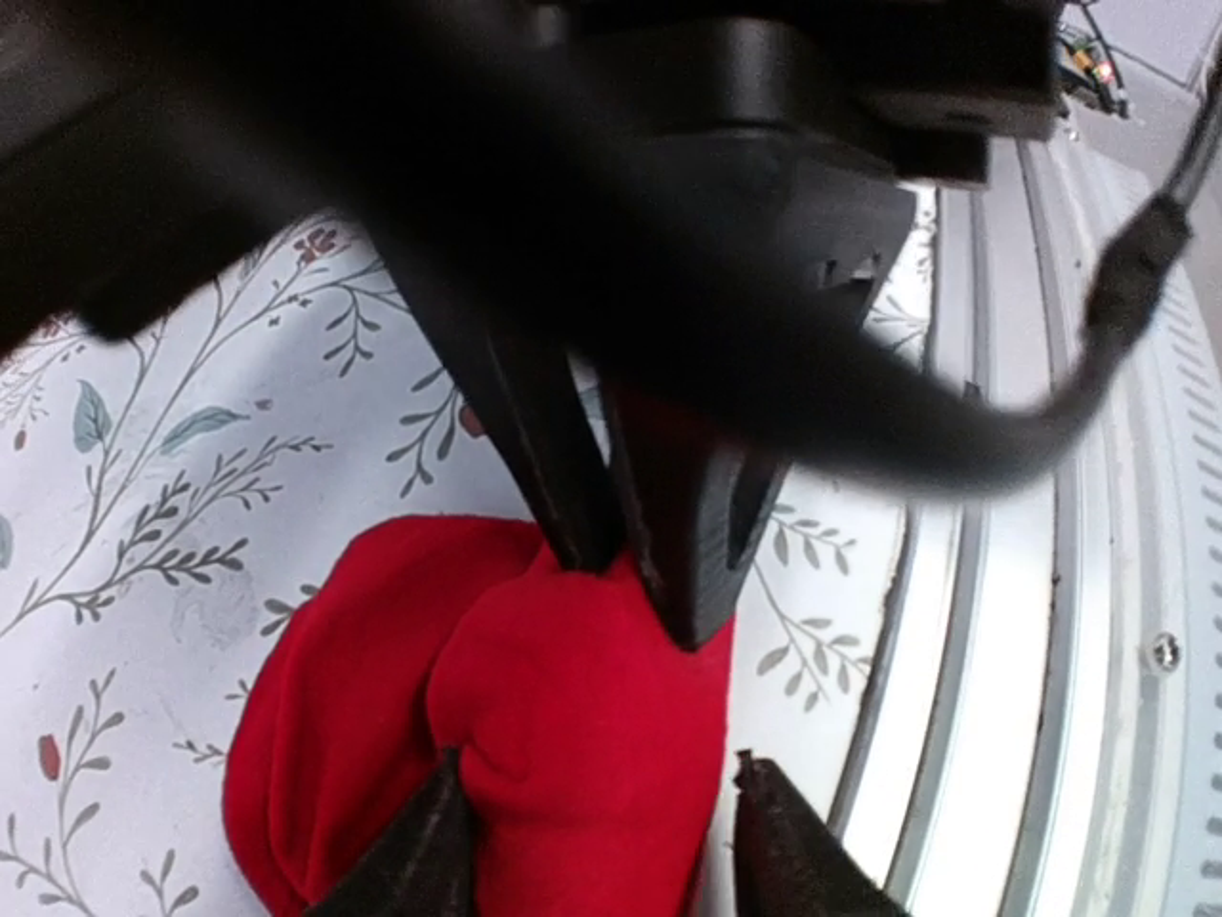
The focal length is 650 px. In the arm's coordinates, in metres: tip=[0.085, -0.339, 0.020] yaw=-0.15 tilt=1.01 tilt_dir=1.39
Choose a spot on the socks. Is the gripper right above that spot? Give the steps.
Socks: at (573, 709)
Spot straight below the gripper: (607, 779)
Error right in the picture ≈ -0.005 m
Error up in the picture ≈ 0.008 m
Picture right, in the arm's axes = (cos(yaw), sin(yaw)) = (cos(-0.15), sin(-0.15)) = (0.989, -0.149)
Picture up, in the arm's axes = (-sin(yaw), cos(yaw)) = (0.149, 0.989)
Move = error right · picture right + error up · picture up = -0.005 · (0.989, -0.149) + 0.008 · (0.149, 0.989) = (-0.004, 0.009) m
Target = tip + move = (0.085, -0.339) + (-0.004, 0.009) = (0.081, -0.330) m
Length of the move = √((-0.004)² + 0.009²) = 0.010 m
Lined up (within 0.02 m)? 0.010 < 0.02, so yes
